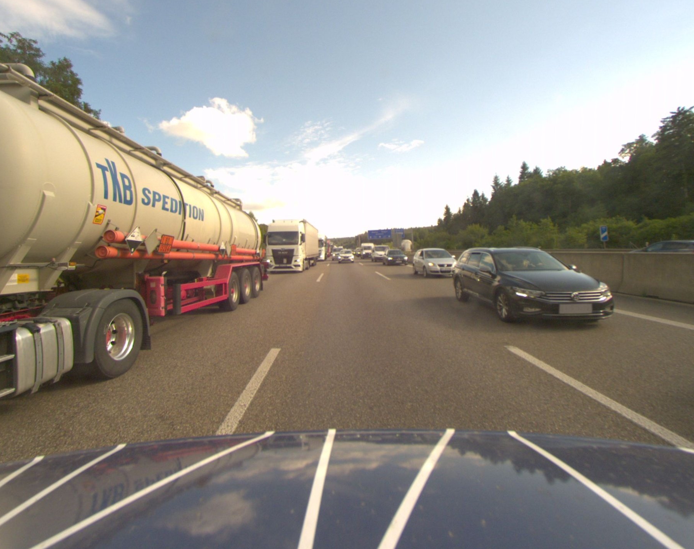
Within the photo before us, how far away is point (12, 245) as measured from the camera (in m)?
3.28

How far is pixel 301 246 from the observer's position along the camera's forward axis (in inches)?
953

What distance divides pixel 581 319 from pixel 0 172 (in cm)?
789

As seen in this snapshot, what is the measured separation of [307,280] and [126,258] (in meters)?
14.7

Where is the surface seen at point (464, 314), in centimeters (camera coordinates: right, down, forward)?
(280, 93, 865)

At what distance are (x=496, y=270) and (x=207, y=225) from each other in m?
6.56

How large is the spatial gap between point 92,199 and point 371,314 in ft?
21.2

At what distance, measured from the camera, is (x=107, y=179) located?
14.8 ft

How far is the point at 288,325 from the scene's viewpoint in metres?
8.01

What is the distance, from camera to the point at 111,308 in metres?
4.23

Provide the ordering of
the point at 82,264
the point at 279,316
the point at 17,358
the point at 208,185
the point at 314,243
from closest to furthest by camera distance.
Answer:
the point at 17,358
the point at 82,264
the point at 279,316
the point at 208,185
the point at 314,243

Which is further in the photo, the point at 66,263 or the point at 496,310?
the point at 496,310

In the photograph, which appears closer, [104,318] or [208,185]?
[104,318]

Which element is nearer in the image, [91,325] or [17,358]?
[17,358]

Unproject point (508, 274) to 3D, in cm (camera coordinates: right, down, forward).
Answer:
(425, -2, 955)

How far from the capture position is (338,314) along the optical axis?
9.18m

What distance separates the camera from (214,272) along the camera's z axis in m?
9.96

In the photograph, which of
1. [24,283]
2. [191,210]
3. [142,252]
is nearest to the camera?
[24,283]

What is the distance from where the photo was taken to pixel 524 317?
6534 mm

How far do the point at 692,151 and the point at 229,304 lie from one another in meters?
92.0

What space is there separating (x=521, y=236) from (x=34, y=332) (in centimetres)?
6333

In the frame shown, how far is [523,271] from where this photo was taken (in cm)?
839

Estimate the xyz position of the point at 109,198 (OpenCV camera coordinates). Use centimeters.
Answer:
(-318, -100, 447)
